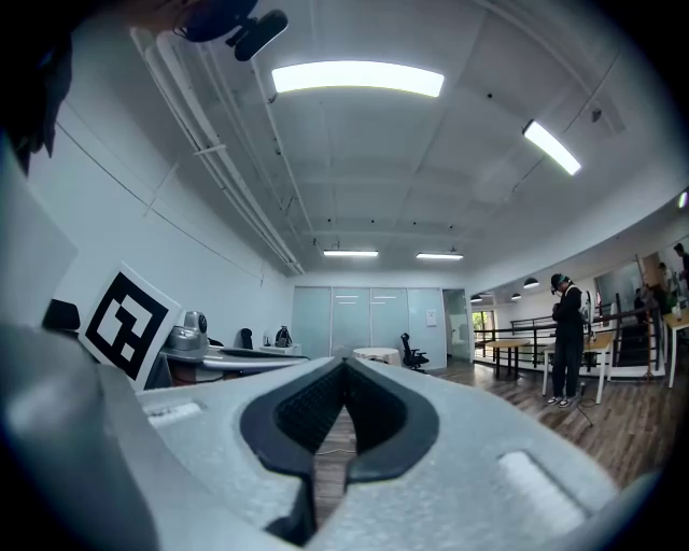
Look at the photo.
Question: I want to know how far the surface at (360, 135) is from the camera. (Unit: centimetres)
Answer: 183.0 centimetres

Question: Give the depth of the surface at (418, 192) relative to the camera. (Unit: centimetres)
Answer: 279.0 centimetres

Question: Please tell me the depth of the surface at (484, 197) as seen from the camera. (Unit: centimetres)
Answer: 258.3 centimetres

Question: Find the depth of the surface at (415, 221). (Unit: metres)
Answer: 3.657 metres

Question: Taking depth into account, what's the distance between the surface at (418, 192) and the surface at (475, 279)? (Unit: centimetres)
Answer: 340.1 centimetres

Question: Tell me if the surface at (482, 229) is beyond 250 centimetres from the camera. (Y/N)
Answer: Y

